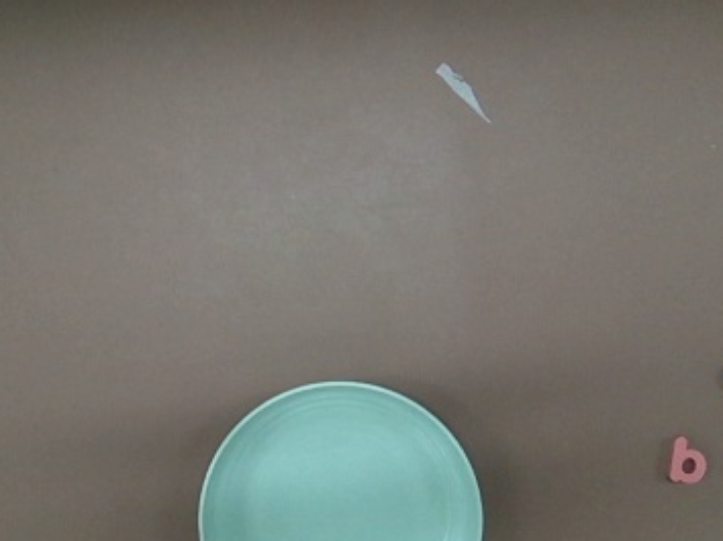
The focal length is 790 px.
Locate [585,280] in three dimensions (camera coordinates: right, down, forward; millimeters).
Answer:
(160, 8, 578)

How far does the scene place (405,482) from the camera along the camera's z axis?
1.856 ft

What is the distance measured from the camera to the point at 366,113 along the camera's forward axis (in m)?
0.574

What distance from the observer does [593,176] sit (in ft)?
1.899

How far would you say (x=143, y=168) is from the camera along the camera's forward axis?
0.568m

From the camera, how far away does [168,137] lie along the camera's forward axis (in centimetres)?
56.9

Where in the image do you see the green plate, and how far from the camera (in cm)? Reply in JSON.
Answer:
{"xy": [338, 517], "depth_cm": 56.5}

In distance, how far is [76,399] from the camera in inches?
22.24

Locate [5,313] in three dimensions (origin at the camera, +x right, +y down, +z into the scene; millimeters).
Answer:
(-261, 31, 564)

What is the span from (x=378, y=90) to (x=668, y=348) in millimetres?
279

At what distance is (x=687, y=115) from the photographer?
0.581m

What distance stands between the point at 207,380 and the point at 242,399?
0.094ft

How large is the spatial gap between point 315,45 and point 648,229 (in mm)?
273

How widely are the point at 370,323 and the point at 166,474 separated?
185 mm

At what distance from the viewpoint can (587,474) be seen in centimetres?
57.7
